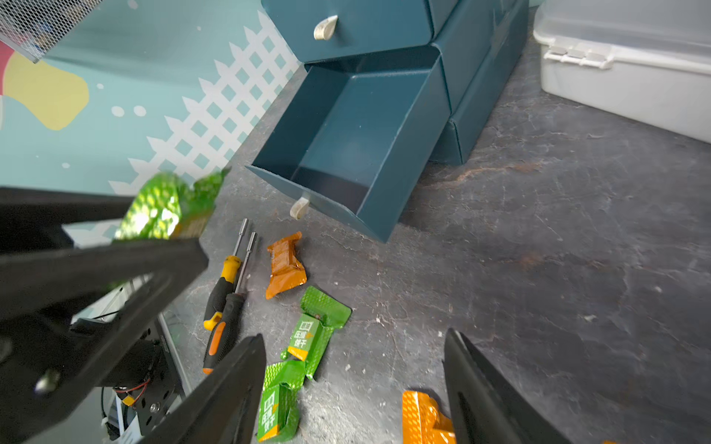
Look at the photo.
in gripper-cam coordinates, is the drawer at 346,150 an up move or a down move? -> up
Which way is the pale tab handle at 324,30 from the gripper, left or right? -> left
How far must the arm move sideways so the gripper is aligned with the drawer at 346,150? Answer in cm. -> left: 0.7 centimetres
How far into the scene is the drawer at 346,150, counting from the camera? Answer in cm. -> 31.2 centimetres
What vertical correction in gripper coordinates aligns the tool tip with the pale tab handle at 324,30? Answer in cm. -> up: 12.7 centimetres
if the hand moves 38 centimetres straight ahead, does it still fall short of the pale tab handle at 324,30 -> no
